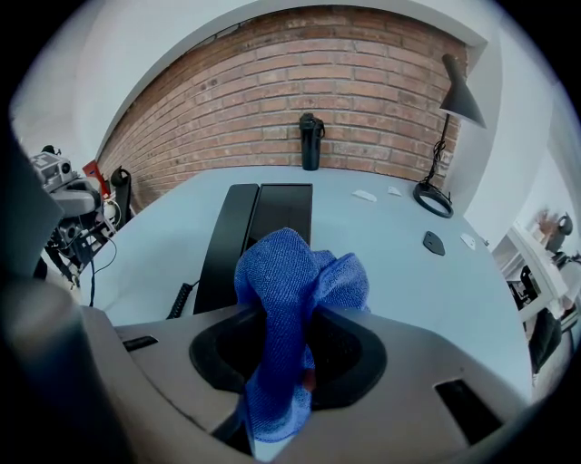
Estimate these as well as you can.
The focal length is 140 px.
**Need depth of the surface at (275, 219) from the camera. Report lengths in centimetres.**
15.7

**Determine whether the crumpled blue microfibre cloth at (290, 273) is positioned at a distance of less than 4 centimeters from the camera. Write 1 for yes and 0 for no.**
0

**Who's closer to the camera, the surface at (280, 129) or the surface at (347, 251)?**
surface at (347, 251)

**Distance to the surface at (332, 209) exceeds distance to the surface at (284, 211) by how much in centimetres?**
15.1

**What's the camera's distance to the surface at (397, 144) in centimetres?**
40.6

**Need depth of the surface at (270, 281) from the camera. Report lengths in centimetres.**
8.9

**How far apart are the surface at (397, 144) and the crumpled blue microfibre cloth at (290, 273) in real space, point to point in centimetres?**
64.3

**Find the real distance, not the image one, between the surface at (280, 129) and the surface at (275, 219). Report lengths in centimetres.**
54.0

